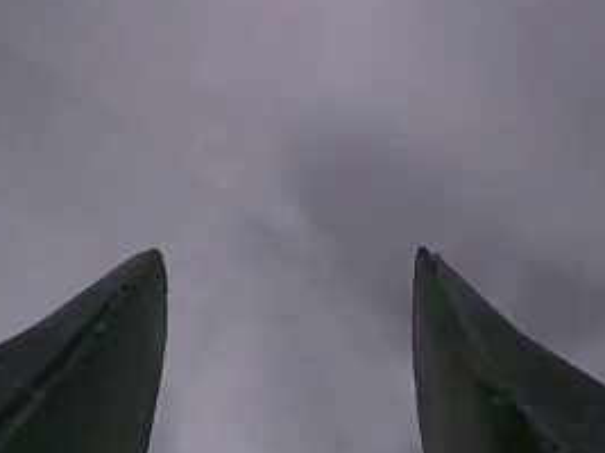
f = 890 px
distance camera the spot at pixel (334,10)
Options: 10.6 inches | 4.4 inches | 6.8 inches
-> 6.8 inches
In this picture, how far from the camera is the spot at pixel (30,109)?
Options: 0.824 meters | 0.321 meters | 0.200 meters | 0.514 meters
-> 0.200 meters
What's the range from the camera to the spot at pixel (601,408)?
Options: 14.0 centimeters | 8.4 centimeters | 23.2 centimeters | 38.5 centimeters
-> 8.4 centimeters
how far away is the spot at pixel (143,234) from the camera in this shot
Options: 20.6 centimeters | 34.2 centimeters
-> 20.6 centimeters
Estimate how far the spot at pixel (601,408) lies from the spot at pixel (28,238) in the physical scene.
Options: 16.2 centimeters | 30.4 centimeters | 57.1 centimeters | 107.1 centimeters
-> 16.2 centimeters
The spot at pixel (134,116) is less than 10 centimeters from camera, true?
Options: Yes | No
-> No
